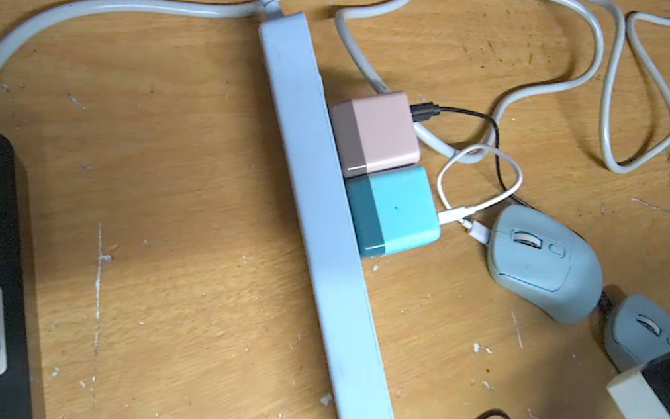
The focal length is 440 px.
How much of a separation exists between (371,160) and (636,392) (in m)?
0.189

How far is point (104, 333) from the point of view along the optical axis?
0.693 ft

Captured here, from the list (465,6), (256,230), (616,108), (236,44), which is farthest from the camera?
(616,108)

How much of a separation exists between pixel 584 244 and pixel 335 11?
9.35 inches

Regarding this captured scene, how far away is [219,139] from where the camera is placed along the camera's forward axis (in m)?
0.264

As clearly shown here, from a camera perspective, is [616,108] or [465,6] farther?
[616,108]

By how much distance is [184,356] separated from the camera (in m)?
0.225

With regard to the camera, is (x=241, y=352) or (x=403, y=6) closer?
(x=241, y=352)

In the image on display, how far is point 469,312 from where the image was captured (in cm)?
31.6

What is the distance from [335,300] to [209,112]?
5.11 inches

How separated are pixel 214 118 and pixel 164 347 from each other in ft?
0.413

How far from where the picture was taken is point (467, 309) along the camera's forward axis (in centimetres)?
31.7

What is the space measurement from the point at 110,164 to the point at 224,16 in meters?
0.115

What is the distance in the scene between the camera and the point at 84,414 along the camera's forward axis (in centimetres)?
19.9

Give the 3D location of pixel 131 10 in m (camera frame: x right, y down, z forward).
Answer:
(-0.118, -0.106, 0.259)

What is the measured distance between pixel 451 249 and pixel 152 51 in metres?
0.229

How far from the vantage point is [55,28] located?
9.35 inches

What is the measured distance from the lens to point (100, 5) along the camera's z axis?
0.812ft

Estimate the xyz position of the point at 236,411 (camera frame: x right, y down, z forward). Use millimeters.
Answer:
(-53, 101, 230)

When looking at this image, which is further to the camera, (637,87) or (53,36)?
(637,87)

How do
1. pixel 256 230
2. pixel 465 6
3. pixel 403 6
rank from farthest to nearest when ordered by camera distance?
pixel 465 6, pixel 403 6, pixel 256 230

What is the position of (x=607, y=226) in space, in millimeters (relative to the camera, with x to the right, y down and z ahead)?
(240, 16, 408)

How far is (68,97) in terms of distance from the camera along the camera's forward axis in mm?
232
